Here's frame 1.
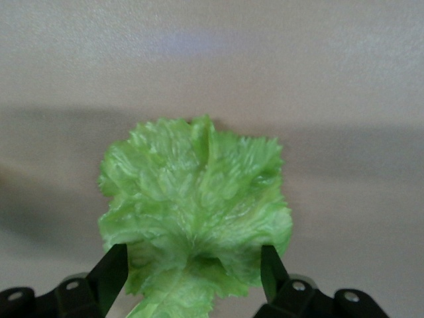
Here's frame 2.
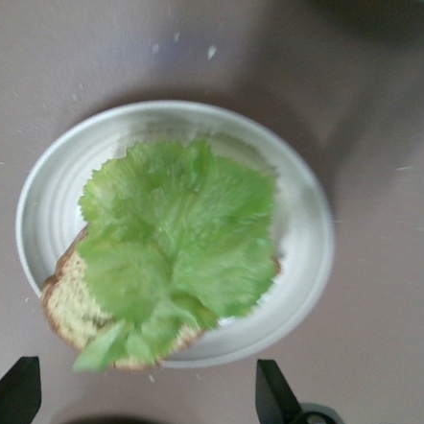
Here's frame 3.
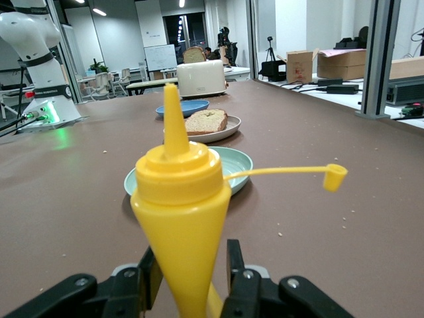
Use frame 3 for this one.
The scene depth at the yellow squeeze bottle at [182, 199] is 0.097 metres.
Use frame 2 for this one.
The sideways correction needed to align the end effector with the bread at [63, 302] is 0.064 metres to the left.
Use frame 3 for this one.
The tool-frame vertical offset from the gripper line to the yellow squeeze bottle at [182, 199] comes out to 0.052 metres up.
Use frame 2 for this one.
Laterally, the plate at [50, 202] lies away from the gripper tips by 0.068 metres to the left.
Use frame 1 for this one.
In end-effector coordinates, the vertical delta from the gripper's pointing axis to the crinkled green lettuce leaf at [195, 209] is 0.037 metres up.
